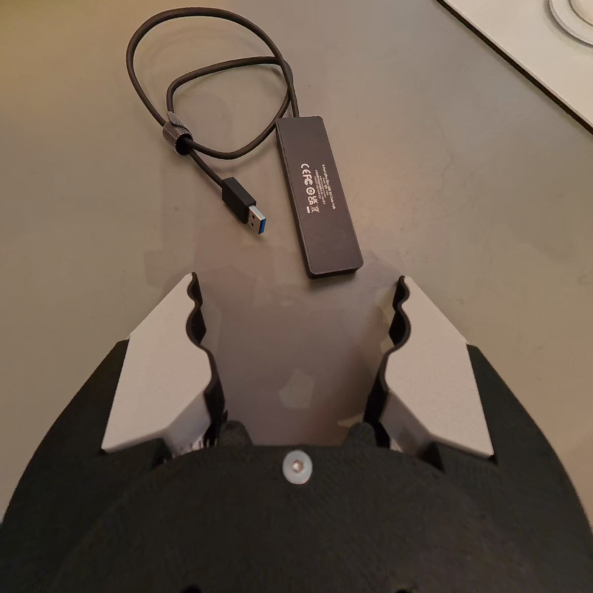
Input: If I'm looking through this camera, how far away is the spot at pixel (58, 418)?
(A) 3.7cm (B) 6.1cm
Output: (B) 6.1cm
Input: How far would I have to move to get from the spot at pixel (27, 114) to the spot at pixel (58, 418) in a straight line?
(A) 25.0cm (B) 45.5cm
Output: (A) 25.0cm
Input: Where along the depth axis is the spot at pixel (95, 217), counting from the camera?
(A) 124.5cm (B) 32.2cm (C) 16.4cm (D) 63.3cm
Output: (C) 16.4cm
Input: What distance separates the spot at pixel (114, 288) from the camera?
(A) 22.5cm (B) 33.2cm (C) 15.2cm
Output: (C) 15.2cm
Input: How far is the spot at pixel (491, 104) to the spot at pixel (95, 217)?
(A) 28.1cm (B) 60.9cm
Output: (A) 28.1cm
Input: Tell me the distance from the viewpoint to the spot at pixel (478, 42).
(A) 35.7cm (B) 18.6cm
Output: (B) 18.6cm
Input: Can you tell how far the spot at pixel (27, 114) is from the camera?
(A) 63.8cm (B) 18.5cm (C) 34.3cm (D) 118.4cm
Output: (B) 18.5cm
